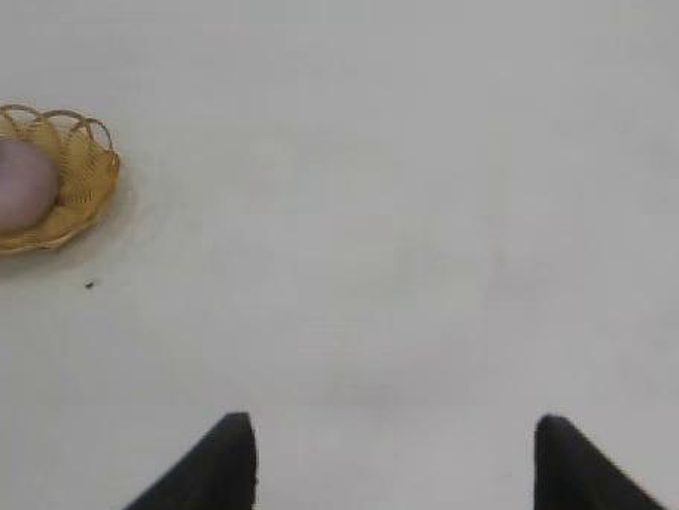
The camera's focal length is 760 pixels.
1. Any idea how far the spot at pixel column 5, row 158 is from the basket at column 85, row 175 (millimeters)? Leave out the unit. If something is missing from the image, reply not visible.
51
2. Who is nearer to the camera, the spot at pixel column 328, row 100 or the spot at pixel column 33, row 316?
spot at pixel column 33, row 316
